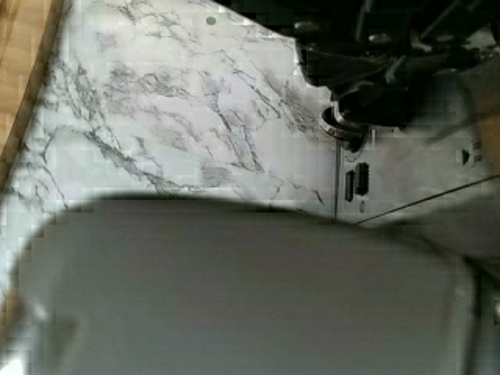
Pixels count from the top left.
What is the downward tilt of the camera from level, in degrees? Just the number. 74
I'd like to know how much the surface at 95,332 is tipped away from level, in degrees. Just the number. 8
